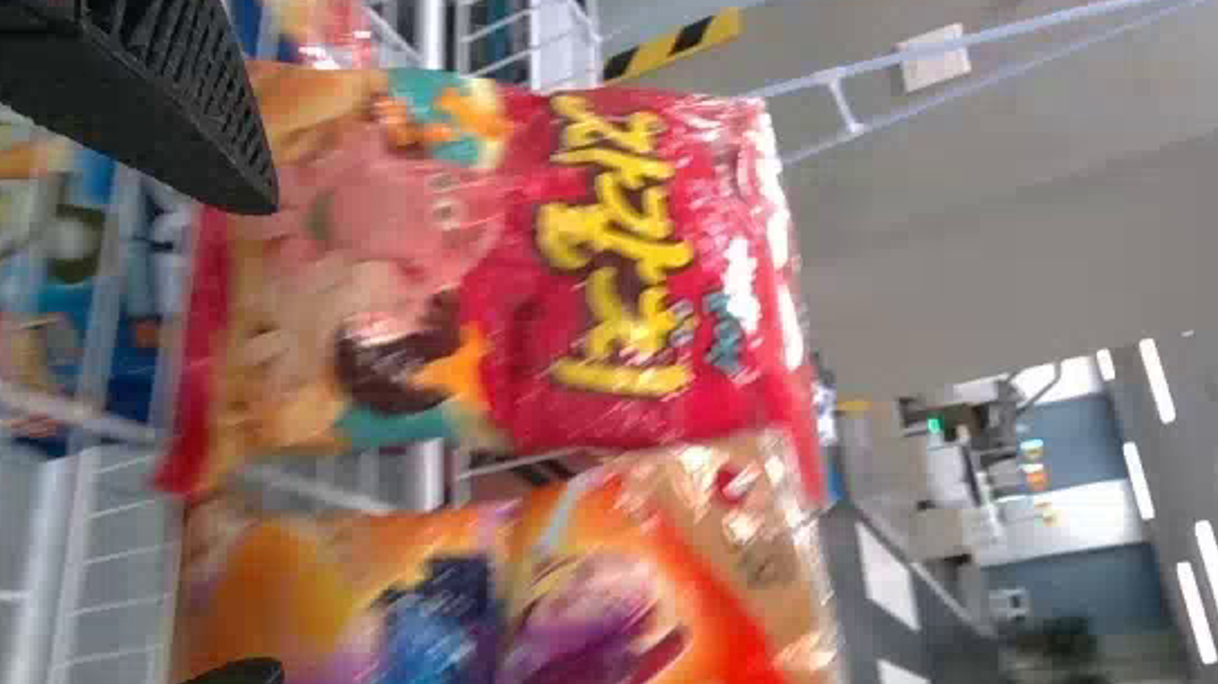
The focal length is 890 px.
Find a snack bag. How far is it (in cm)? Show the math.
Location: (494, 267)
Edges: (196, 277), (792, 284)
Apparent size = √((792 - 196)² + (284 - 277)²) = 596 px
Actual size ≈ 20.5 cm
Depth = focal length · actual size / apparent size = 890 · 20.5 / 596 = 30.6 cm
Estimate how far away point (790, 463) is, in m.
0.29
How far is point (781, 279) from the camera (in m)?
0.33
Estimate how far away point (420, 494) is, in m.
0.38
